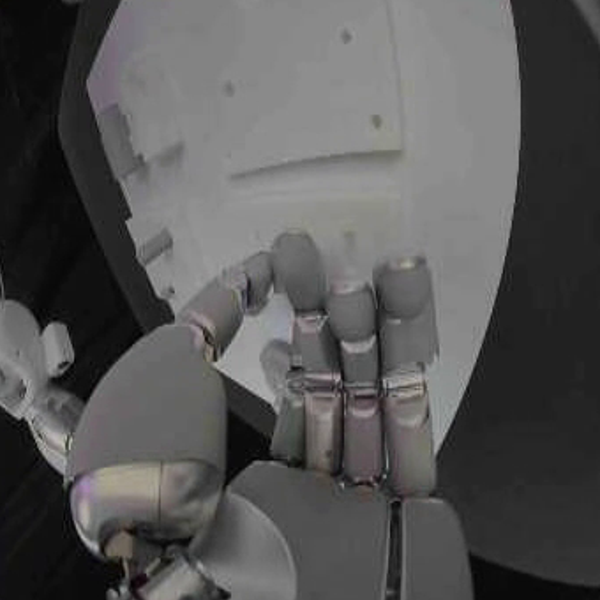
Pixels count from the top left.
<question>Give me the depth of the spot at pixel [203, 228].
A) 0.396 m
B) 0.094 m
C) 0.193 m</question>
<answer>C)</answer>
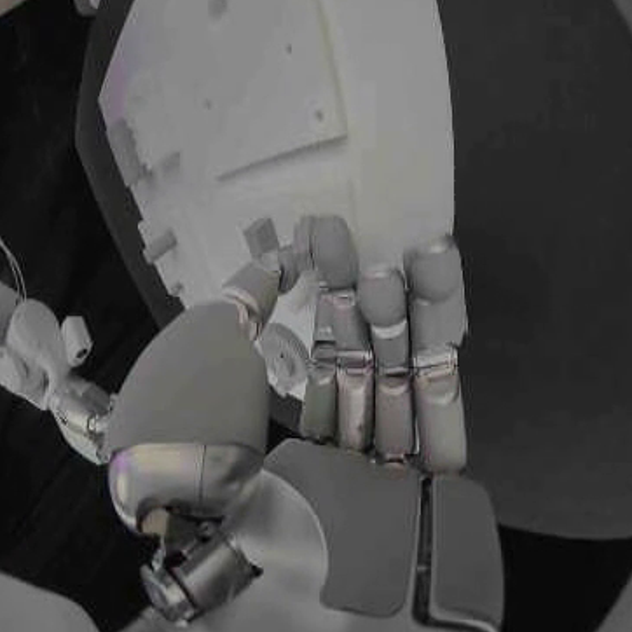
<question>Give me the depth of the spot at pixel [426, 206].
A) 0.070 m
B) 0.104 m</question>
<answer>B)</answer>
